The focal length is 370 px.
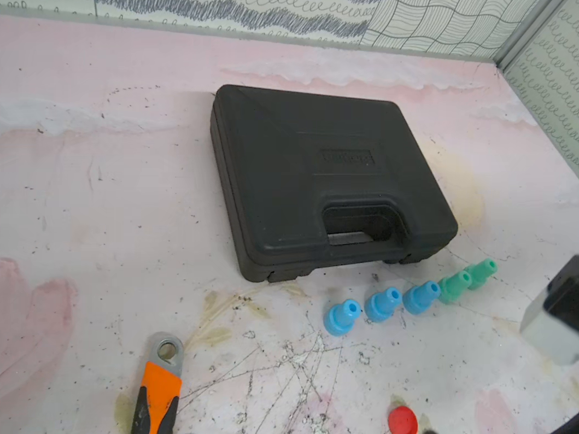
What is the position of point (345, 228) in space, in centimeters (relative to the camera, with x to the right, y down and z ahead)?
(6.1, 1.3, 39.0)

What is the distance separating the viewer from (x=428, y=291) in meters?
0.36

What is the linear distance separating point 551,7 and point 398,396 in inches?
32.03

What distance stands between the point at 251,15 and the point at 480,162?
0.41 meters

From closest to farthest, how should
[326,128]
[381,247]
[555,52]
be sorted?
[381,247] < [326,128] < [555,52]

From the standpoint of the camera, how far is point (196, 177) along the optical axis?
0.39 meters

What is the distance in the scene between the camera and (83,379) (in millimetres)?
266

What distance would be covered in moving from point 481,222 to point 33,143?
527 mm

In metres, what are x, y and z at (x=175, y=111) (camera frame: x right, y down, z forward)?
(-0.126, -0.108, 0.430)

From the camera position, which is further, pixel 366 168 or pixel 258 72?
pixel 258 72

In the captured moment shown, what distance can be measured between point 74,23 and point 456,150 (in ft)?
1.75

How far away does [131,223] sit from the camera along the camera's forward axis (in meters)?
0.34

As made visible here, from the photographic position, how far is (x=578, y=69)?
2.369 ft

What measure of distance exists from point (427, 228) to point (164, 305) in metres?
0.26

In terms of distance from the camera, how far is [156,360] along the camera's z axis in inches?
10.85

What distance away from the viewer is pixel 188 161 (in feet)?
1.31

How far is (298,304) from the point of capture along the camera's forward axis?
0.35 meters

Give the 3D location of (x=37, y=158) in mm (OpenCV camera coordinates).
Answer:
(-224, -48, 348)

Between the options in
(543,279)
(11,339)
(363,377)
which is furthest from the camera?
(543,279)

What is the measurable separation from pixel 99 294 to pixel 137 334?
0.04 m

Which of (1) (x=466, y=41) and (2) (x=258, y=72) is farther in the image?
(1) (x=466, y=41)

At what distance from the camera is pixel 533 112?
2.647 feet
